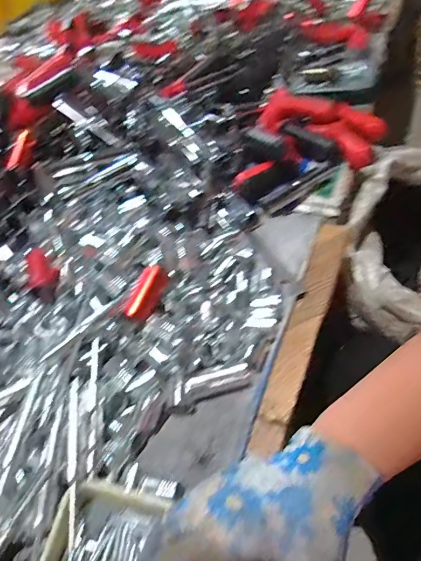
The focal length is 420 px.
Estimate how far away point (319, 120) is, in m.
0.68
